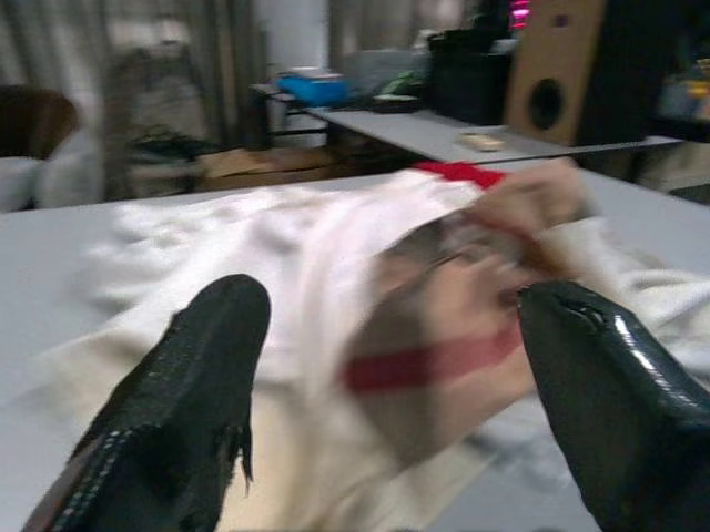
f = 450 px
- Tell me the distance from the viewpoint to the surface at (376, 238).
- 12.3 in
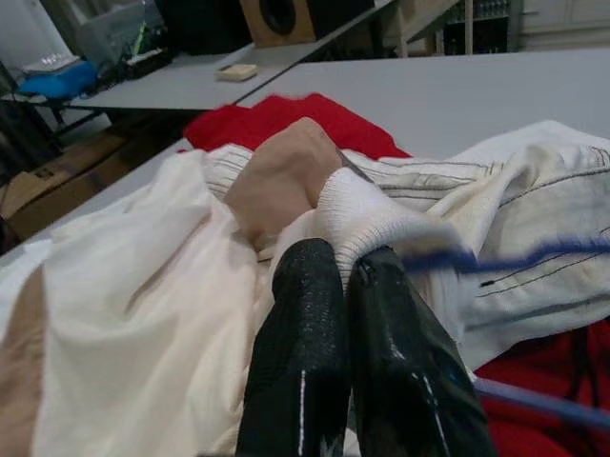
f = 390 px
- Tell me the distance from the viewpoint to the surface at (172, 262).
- 9.2 in
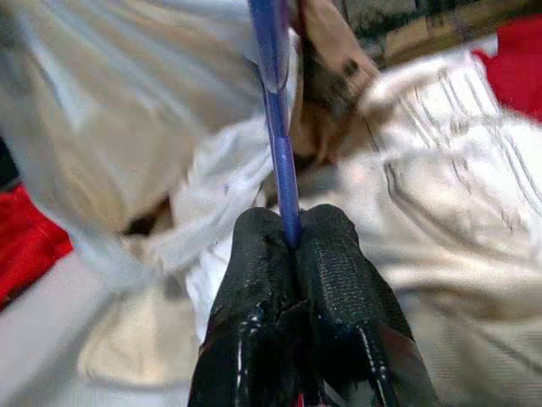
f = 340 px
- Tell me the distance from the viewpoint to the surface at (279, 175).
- 3.4 in
